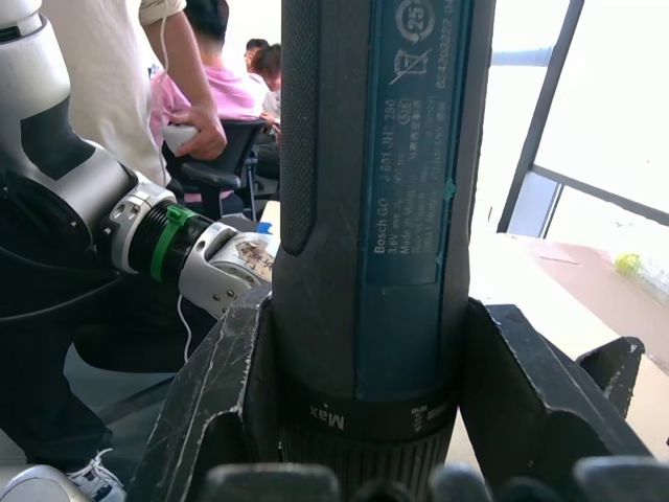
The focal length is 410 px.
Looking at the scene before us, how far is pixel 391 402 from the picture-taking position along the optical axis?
0.073 metres

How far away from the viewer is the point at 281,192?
0.237 feet

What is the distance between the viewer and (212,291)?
0.864 feet

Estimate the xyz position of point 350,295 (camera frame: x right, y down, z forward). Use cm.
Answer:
(0.2, 0.8, 6.8)

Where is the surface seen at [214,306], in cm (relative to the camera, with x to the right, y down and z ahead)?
(-8.1, 3.9, 27.1)

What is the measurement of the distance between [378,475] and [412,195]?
2.13 inches

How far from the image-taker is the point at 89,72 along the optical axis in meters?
0.629

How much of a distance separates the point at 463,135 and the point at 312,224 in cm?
2.8

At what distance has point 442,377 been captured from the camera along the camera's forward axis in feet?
0.251

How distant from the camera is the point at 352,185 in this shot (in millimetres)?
64

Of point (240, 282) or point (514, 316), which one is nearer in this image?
point (514, 316)

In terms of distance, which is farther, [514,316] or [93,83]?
[93,83]

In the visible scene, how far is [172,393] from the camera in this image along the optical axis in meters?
0.062

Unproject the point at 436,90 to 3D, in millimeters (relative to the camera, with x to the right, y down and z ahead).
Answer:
(15, -24, 61)

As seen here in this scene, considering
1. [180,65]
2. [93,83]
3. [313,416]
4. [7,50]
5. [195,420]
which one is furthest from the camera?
[180,65]

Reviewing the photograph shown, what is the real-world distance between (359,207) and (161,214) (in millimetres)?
234

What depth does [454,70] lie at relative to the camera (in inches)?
2.43

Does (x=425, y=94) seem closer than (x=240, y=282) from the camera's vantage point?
Yes

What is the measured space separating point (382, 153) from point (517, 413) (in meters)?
0.045

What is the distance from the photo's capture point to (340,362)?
0.233ft

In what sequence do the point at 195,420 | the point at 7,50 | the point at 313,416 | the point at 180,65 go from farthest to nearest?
the point at 180,65 → the point at 7,50 → the point at 313,416 → the point at 195,420

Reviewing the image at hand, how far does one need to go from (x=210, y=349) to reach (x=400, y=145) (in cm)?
4.5

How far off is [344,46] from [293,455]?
7.9 centimetres
